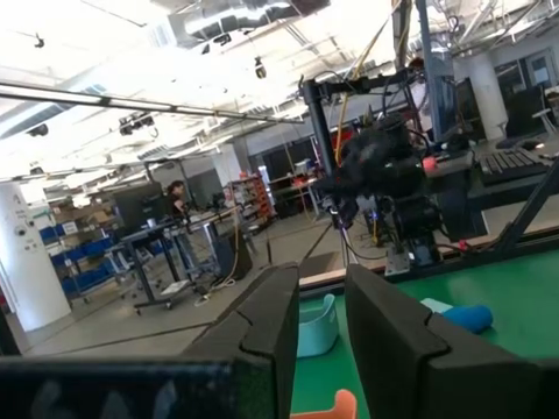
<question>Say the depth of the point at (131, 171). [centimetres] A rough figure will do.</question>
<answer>The camera is 527 cm from the point at (131, 171).</answer>
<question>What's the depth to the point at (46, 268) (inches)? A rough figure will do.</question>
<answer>193 in, roughly.</answer>
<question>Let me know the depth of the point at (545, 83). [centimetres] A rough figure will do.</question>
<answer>It's about 403 cm away.</answer>
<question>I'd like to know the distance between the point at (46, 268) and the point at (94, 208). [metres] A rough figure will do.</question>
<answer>Around 0.96 m, point to point.</answer>
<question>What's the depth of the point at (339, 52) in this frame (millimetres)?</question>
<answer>It's 5039 mm away.</answer>
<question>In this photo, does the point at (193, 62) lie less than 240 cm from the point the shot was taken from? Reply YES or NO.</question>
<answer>NO</answer>
